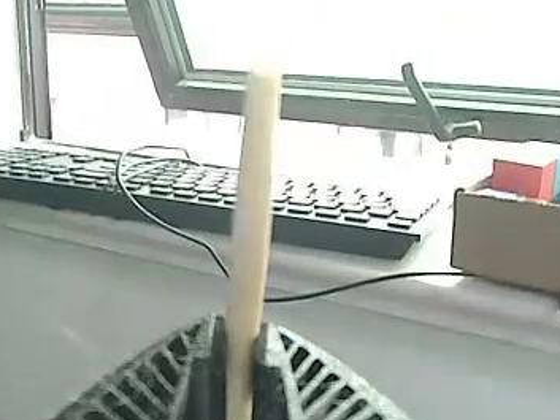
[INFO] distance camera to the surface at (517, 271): 38.2 cm
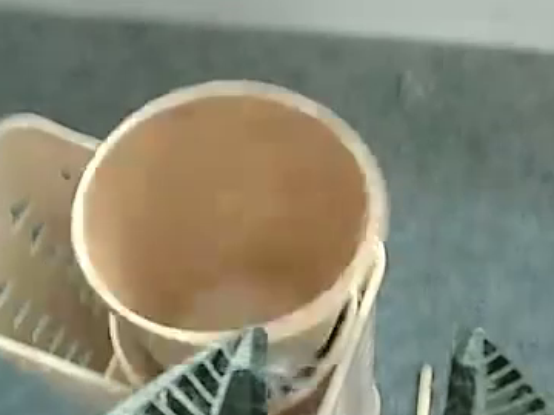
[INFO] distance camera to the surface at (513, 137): 40.7 cm
